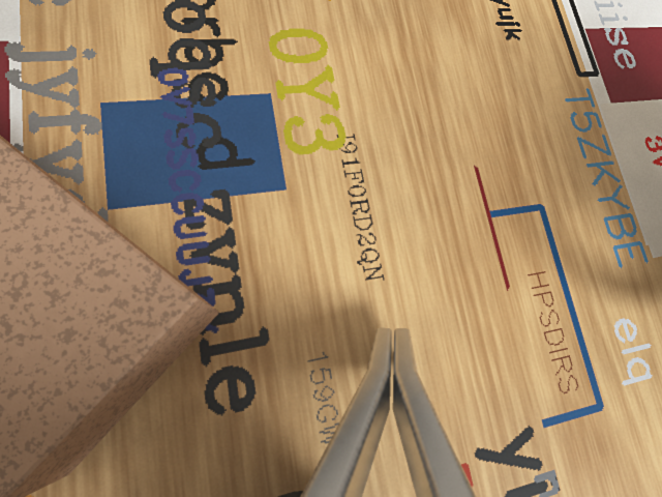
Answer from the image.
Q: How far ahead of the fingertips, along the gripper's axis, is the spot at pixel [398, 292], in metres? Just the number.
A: 0.021
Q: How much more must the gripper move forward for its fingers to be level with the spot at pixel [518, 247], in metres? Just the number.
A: 0.043
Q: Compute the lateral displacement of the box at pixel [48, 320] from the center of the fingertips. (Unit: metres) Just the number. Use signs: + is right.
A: -0.084
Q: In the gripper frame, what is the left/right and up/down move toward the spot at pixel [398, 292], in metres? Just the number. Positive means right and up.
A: (0.002, 0.010)
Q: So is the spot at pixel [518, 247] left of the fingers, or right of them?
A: right
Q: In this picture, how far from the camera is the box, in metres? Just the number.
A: 0.104
